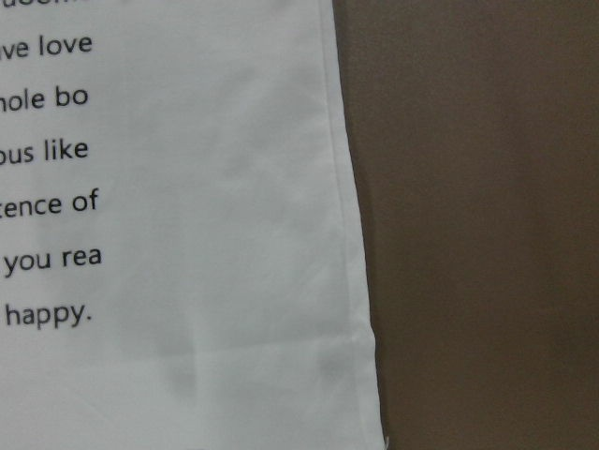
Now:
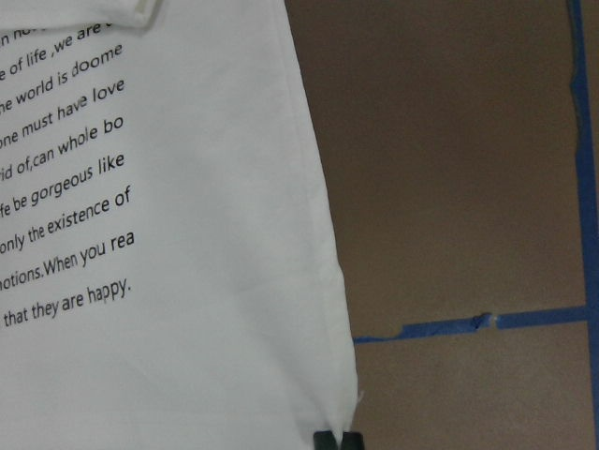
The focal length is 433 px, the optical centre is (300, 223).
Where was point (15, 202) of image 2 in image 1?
out of view
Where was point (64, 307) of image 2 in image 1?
out of view
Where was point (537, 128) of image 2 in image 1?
out of view
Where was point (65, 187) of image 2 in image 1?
out of view
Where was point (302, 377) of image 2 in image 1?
out of view
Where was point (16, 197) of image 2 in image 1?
out of view
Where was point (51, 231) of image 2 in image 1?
out of view
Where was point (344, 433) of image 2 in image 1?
out of view
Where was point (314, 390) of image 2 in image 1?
out of view
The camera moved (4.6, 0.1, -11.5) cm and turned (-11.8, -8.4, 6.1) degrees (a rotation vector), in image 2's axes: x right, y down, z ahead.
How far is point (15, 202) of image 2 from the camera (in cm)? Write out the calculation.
In image 1: out of view, so can't triangulate
Depth by eye: about 27.3 cm
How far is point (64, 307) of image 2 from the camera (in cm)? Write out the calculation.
In image 1: out of view, so can't triangulate
Depth by eye: about 25.6 cm
